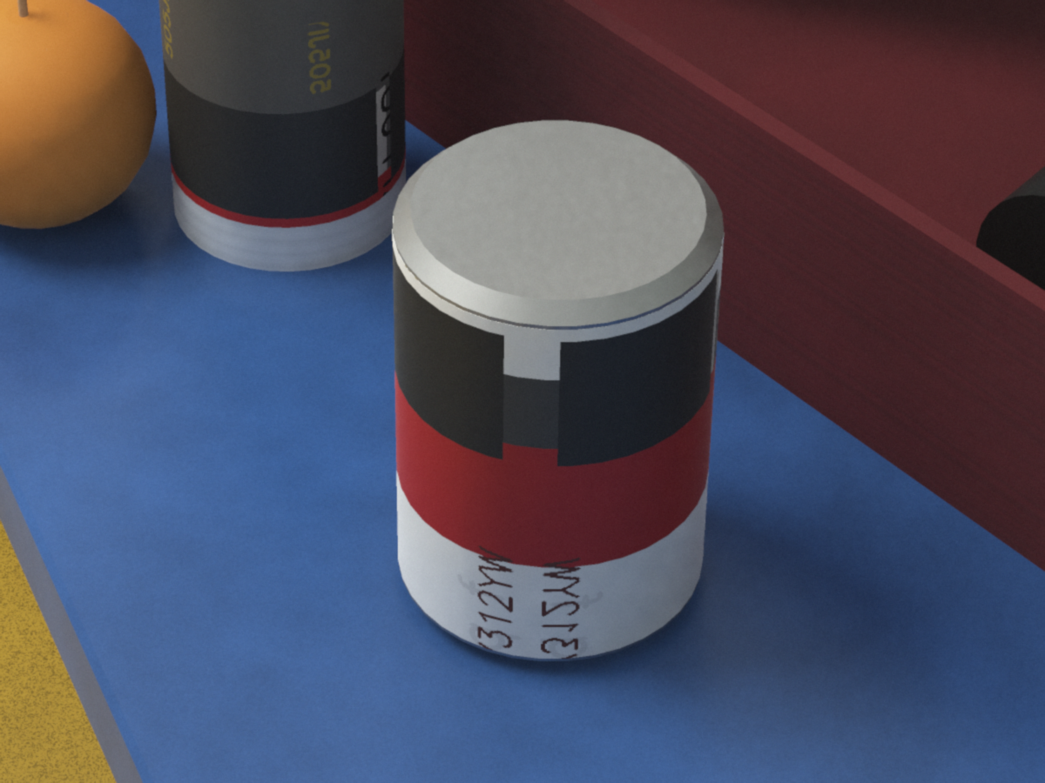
How far is the spot at pixel (550, 565) away from the can at (554, 386) (centimeters)? Leave out the unit.
Answer:
5.4
For this image, determine the depth of the can at (554, 386). (in centimeters) Leave out the unit.
Answer:
71.6
Checking: how far is the spot at pixel (550, 565) from my camera right now (centimeters)? Leave out the unit.
Answer:
75.1
Depth-wise, the spot at pixel (93, 117) or the spot at pixel (668, 304): which comes first?
Answer:
spot at pixel (668, 304)
What depth would a depth sensor at the camera report for the spot at pixel (701, 192) (centimeters)? Leave out the unit.
Answer:
73.5
Give the depth of the spot at pixel (214, 658) relative to the camera. (in centimeters) Leave out the unit.
Answer:
77.6
depth of the spot at pixel (559, 101)
(in centimeters) Leave out the unit.
Answer:
87.7
Would you say the spot at pixel (957, 92) sits under 50 centimeters away from the camera? (yes/no)
Answer:
no
